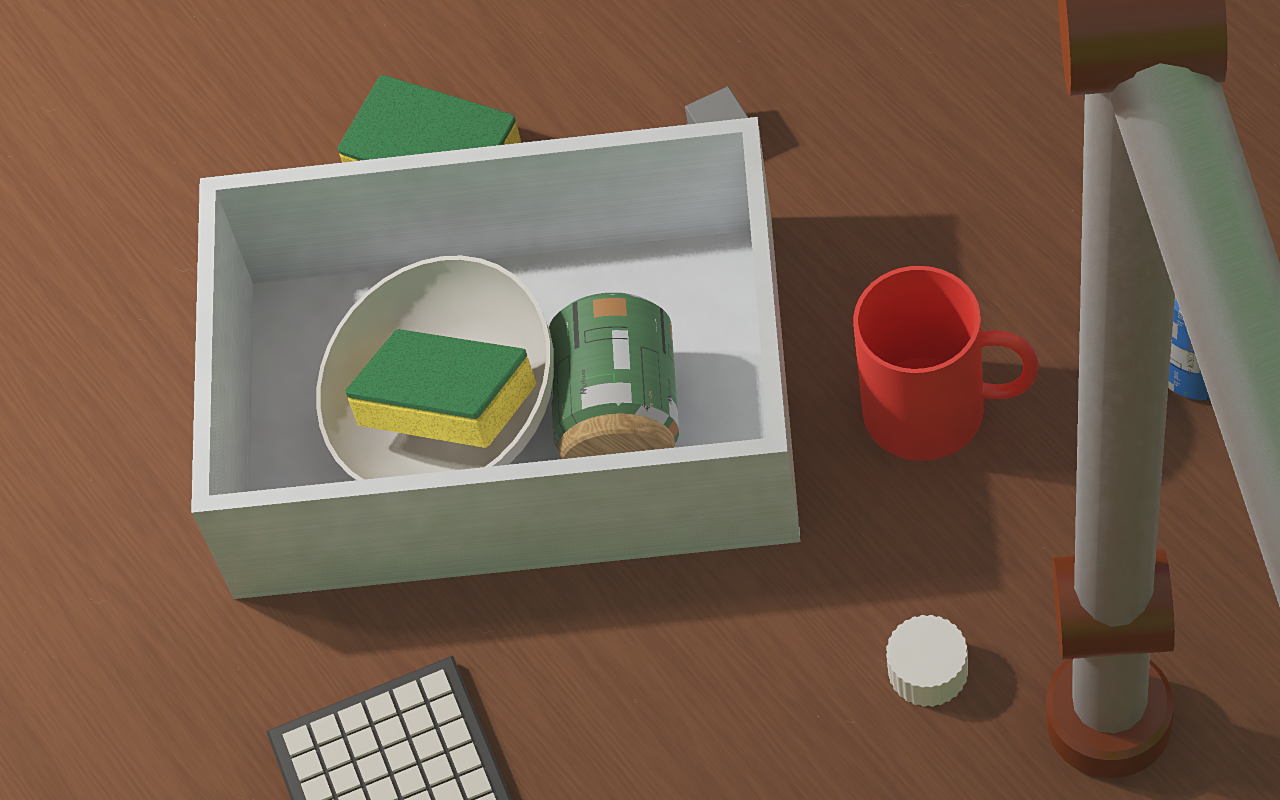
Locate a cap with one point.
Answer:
(927, 660)

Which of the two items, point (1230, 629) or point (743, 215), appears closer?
point (1230, 629)

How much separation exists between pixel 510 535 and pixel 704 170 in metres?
0.290

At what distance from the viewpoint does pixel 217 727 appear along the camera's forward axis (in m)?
2.040

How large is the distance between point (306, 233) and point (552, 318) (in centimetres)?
18.0

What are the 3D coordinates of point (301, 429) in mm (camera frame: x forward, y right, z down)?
(2147, -232, 20)

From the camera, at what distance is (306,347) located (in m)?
2.181

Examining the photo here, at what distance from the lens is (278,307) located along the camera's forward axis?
2201mm

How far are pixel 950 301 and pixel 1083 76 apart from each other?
74.6 cm

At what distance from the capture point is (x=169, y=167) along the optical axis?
2279 millimetres

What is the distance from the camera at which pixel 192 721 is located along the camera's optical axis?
6.707ft

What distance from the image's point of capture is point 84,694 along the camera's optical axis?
2.064 meters

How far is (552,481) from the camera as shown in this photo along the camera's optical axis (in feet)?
6.484

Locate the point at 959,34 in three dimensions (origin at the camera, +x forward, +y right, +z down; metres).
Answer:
(2.260, 0.231, -0.264)

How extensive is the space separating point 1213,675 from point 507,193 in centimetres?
57.4

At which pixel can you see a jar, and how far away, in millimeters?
(613, 377), 2042 millimeters

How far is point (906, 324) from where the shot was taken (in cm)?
208.2

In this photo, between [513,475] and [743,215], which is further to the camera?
[743,215]
